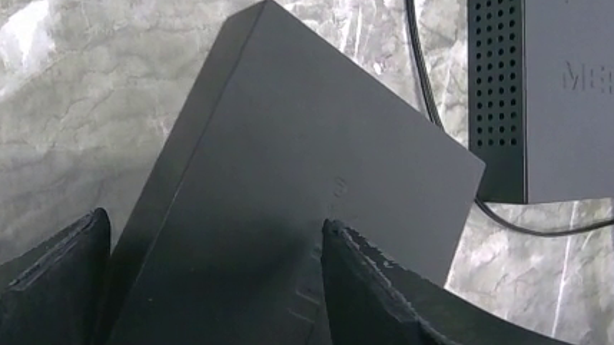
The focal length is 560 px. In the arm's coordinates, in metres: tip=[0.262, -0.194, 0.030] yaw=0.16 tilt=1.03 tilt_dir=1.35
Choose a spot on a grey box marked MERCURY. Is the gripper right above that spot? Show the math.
Grey box marked MERCURY: at (581, 89)
Spot straight below the gripper: (213, 229)
Error right in the picture ≈ 0.163 m
Error up in the picture ≈ 0.052 m
Picture right, in the arm's axes = (cos(yaw), sin(yaw)) = (cos(0.16), sin(0.16)) = (0.987, 0.159)
Picture up, in the arm's axes = (-sin(yaw), cos(yaw)) = (-0.159, 0.987)
Move = error right · picture right + error up · picture up = 0.163 · (0.987, 0.159) + 0.052 · (-0.159, 0.987) = (0.153, 0.077) m
Goal = tip + move = (0.262, -0.194) + (0.153, 0.077) = (0.415, -0.117) m
Length of the move = √(0.153² + 0.077²) = 0.171 m
Lined up (within 0.02 m)? 0.171 ≥ 0.02, so no
